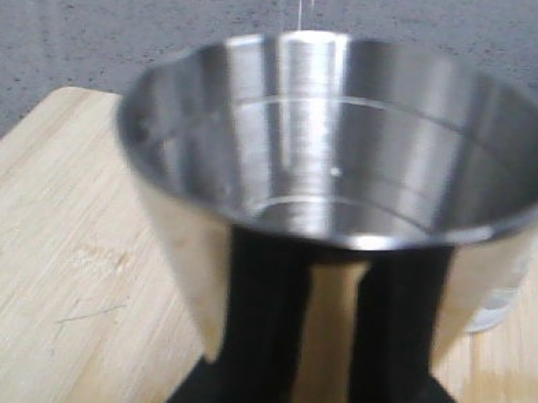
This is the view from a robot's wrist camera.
Q: Is the jigger less than 20 mm away from the gripper tips or not? True or false?
A: false
